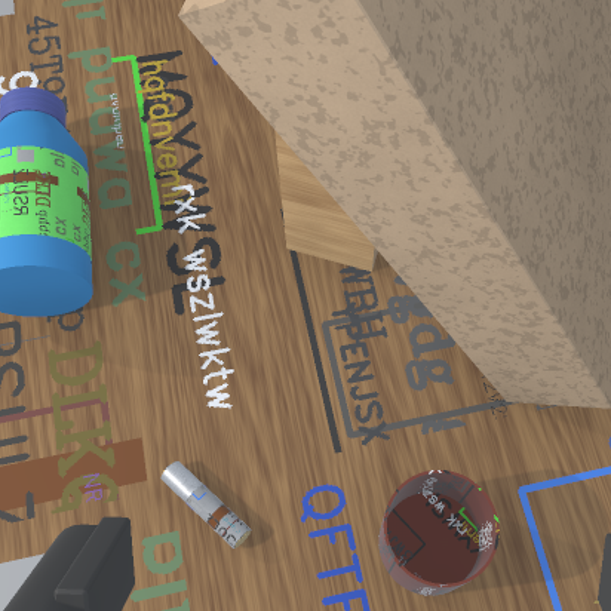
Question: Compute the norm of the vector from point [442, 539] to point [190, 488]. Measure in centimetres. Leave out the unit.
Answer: 11

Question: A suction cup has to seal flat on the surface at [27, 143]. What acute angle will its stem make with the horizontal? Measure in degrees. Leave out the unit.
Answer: 77

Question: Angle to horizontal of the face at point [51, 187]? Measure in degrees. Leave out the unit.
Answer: 36

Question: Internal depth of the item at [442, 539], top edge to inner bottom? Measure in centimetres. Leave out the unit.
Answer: 3

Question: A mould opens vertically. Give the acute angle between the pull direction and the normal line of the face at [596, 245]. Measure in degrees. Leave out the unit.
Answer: 58

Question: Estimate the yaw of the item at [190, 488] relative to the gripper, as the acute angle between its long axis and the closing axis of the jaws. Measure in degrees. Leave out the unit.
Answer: 40

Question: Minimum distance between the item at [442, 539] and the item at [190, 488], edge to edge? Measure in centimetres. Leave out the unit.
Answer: 5

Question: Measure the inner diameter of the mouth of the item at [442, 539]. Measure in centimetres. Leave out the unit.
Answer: 4

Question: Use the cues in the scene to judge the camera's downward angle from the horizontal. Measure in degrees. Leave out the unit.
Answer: 65

